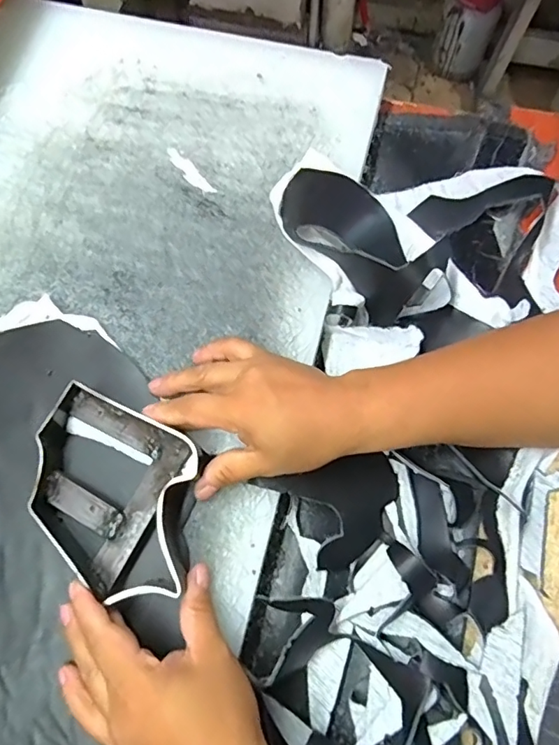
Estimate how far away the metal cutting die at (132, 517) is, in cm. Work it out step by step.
Opposite edges: (107, 397), (107, 605)
Actual size ≈ 14.3 cm
Apparent size = 605 - 397 = 208 px
Focal length ≈ 510 px
Depth = focal length × actual size / apparent size = 510 × 14.3 / 208 = 35.1 cm
